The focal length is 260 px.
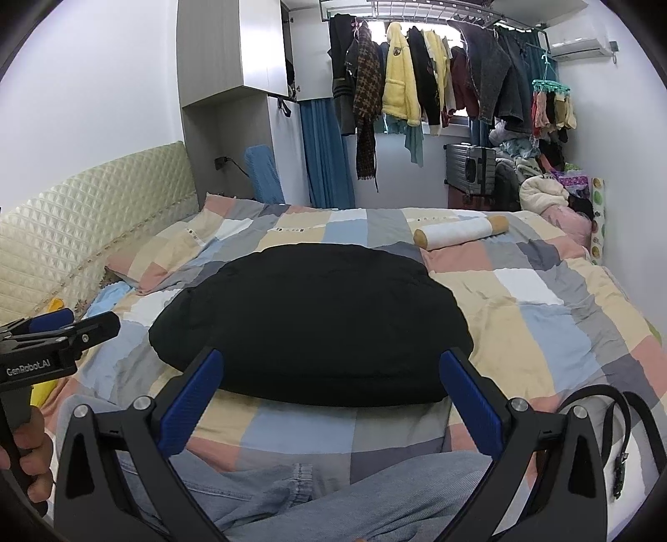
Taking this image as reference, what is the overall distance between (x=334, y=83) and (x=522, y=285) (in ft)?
5.844

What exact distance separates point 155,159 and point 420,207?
233.7 centimetres

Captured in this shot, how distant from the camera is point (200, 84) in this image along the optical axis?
1053 millimetres

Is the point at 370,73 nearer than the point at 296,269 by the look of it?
No

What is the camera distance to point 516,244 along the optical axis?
2.407 ft

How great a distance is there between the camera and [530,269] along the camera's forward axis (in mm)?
599

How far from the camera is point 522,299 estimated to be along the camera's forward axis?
1.634ft

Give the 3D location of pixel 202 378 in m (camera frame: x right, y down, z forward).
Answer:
(-0.050, 0.041, 0.086)

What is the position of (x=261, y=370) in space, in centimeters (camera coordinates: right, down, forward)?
(-9.3, 13.1, 32.4)

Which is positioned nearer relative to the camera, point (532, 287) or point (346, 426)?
point (346, 426)

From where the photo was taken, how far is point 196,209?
4.549ft

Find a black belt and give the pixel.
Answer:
(648,425)

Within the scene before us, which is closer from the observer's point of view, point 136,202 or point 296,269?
point 296,269

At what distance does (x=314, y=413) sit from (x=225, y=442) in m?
0.150

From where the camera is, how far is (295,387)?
0.326 meters

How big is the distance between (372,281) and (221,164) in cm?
168.5

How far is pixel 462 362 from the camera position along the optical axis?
0.093 metres

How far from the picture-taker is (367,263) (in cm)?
47.5
